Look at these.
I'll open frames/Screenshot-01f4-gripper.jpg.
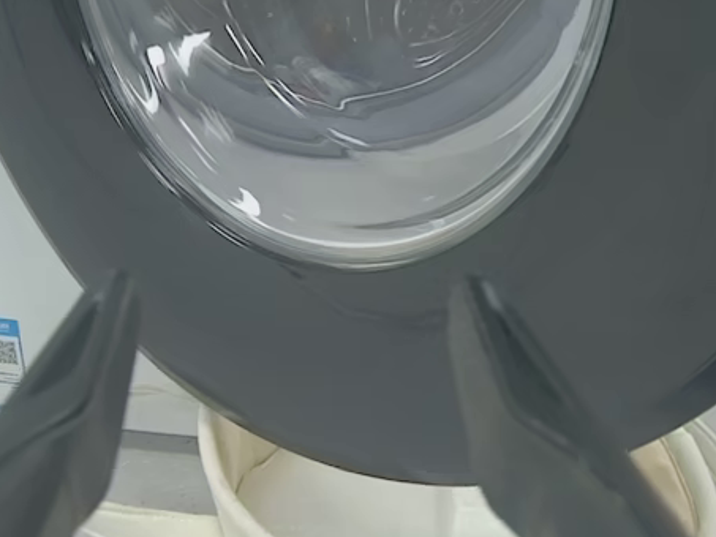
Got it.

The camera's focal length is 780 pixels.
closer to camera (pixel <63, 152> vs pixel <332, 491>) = pixel <63, 152>
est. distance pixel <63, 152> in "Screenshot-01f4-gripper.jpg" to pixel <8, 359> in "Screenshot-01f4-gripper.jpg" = 27 centimetres
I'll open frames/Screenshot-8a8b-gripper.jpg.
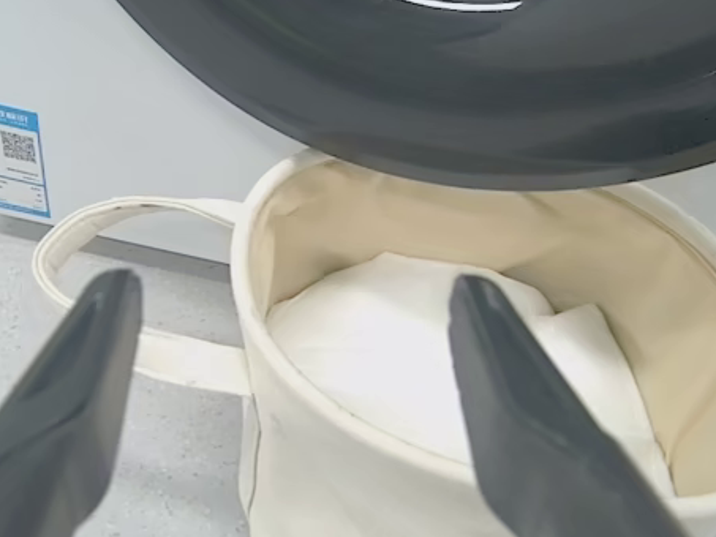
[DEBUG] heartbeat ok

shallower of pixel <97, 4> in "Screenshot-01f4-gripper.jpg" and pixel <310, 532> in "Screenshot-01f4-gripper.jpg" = pixel <97, 4> in "Screenshot-01f4-gripper.jpg"
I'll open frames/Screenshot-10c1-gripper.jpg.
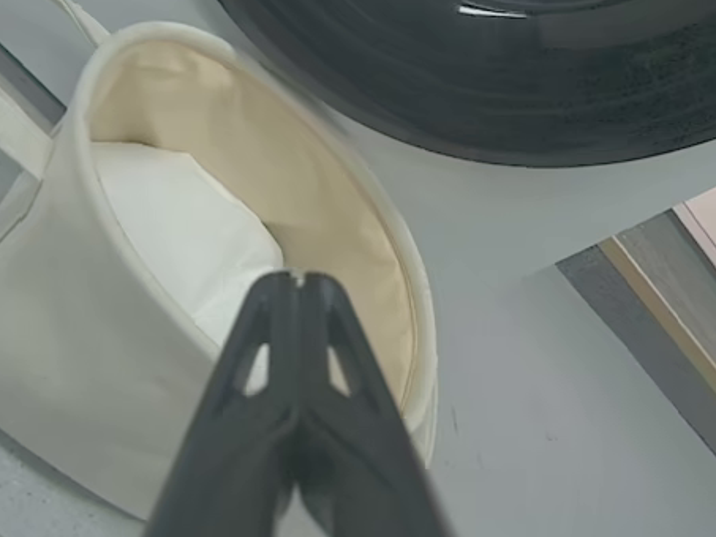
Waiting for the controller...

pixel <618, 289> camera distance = 140 centimetres
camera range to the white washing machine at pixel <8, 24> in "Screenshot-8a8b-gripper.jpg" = 50 centimetres
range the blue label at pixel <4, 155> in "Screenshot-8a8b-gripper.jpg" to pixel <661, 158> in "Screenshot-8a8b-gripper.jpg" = 47 centimetres
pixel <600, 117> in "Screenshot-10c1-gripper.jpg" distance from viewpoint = 50 centimetres
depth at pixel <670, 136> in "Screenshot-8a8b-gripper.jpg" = 42 centimetres
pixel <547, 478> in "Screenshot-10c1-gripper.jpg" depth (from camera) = 106 centimetres
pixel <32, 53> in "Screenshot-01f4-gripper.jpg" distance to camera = 44 centimetres
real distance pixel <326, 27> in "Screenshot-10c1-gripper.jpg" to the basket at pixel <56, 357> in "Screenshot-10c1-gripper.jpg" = 26 centimetres
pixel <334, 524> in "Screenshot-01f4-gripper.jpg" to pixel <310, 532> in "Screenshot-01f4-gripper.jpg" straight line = 2 centimetres
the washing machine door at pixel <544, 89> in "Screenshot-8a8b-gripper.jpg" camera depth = 43 centimetres
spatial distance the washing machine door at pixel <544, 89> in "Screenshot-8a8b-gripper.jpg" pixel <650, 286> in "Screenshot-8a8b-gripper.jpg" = 16 centimetres
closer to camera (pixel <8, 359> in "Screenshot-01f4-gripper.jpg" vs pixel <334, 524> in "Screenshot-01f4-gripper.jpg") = pixel <334, 524> in "Screenshot-01f4-gripper.jpg"
